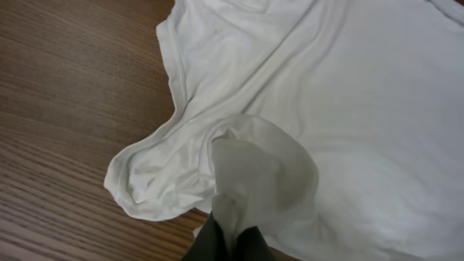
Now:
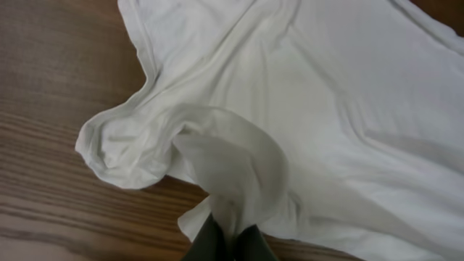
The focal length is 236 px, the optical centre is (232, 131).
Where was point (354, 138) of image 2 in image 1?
[403, 207]
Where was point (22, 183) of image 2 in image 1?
[61, 225]
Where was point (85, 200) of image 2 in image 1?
[117, 248]
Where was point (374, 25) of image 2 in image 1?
[436, 86]
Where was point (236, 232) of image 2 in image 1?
on the gripper
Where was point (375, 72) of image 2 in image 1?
[433, 136]
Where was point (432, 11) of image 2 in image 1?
out of view
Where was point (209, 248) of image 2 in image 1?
on the gripper
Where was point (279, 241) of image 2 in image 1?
out of view
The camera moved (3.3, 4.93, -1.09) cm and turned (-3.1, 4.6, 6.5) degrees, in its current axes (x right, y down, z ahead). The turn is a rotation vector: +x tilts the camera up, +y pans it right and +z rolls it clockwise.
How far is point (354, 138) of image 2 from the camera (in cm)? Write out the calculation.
Match in image 1: (403, 207)
Lens distortion: small
With the camera's turn undone = (403, 207) rotated by (3.1, -4.6, -6.5) degrees = (380, 172)
Parallax in y = 172 − 138 = 34 px
Pixels from centre = 172 − 131 = 41 px
Depth = (focal length × move down − pixels from centre × move ahead) ÷ parallax = (236 × 4.93 − 41 × (-1.09)) ÷ 34 = (1163.48 − (-44.69)) ÷ 34 = 1208.17 ÷ 34 = 35.5 cm
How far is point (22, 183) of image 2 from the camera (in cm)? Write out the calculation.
Match in image 1: (61, 225)
Lens distortion: small
With the camera's turn undone = (61, 225) rotated by (3.1, -4.6, -6.5) degrees = (47, 236)
Parallax in y = 236 − 183 = 53 px
Pixels from centre = 236 − 131 = 105 px
Depth = (focal length × move down − pixels from centre × move ahead) ÷ parallax = (236 × 4.93 − 105 × (-1.09)) ÷ 53 = (1163.48 − (-114.45)) ÷ 53 = 1277.93 ÷ 53 = 24.1 cm
